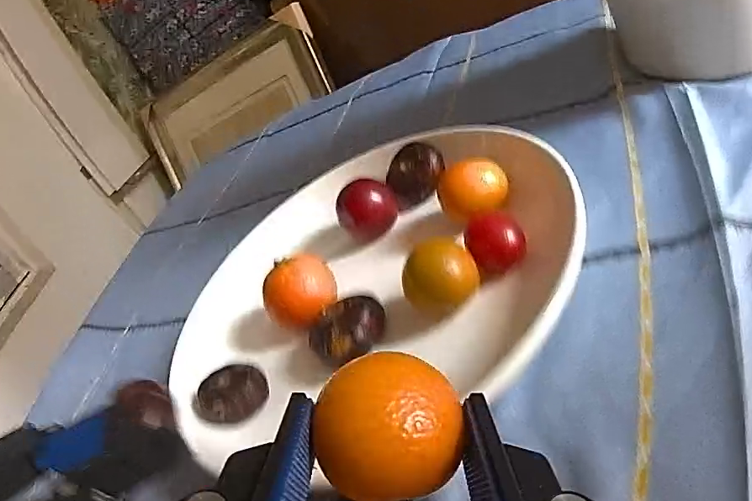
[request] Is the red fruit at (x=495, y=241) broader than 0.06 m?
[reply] No
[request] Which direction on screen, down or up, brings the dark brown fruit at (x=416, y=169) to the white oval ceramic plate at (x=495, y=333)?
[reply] Down
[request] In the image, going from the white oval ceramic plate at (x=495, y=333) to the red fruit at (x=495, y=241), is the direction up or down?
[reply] Up
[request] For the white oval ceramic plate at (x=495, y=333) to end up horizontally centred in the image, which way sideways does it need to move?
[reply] Left
